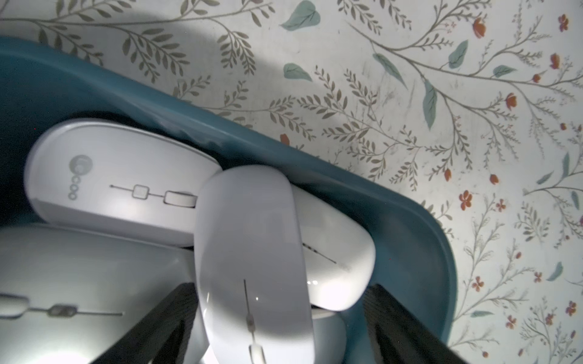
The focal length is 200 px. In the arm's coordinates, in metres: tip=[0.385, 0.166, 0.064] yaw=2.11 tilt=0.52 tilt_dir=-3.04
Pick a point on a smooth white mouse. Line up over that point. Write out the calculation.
Smooth white mouse: pixel (252, 246)
Where the gripper would land: (283, 294)
Gap right in the picture ~ -0.015 m
Gap up in the picture ~ 0.022 m
Picture right, in the arm's axes = (cos(yaw), sin(yaw)) = (cos(2.11), sin(2.11)) = (-0.513, 0.858)
Picture up, in the arm's axes = (-sin(yaw), cos(yaw)) = (-0.858, -0.513)
Move = gap right * picture right + gap up * picture up = -0.015 * (-0.513, 0.858) + 0.022 * (-0.858, -0.513) = (-0.011, -0.024) m
Target = tip + move = (0.385, 0.166) + (-0.011, -0.024) = (0.374, 0.142) m
Distance to move = sqrt((-0.011)**2 + (-0.024)**2) = 0.026 m
Lined up before the move (within 0.02 m)? 0.026 >= 0.02, so no
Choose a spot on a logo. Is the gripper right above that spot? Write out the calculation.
Logo: pixel (81, 164)
Where the gripper would land: (283, 294)
Gap right in the picture ~ -0.094 m
Gap up in the picture ~ 0.056 m
Picture right, in the arm's axes = (cos(yaw), sin(yaw)) = (cos(2.11), sin(2.11)) = (-0.513, 0.858)
Picture up, in the arm's axes = (-sin(yaw), cos(yaw)) = (-0.858, -0.513)
Move = gap right * picture right + gap up * picture up = -0.094 * (-0.513, 0.858) + 0.056 * (-0.858, -0.513) = (0.000, -0.109) m
Target = tip + move = (0.385, 0.166) + (0.000, -0.109) = (0.385, 0.057) m
Distance to move = sqrt(0.000**2 + (-0.109)**2) = 0.109 m
Lined up (within 0.02 m)? 0.109 >= 0.02, so no
